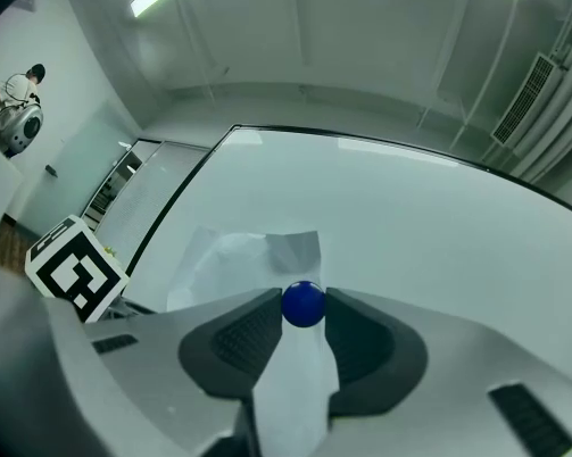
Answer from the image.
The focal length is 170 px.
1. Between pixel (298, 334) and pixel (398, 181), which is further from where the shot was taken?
Pixel (398, 181).
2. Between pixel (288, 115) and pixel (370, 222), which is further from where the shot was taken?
Pixel (288, 115).
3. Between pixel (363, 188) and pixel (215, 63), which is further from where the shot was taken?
Pixel (215, 63).
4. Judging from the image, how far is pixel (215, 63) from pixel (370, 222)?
278.4 cm.
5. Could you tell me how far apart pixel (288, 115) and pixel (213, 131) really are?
94.8 cm.
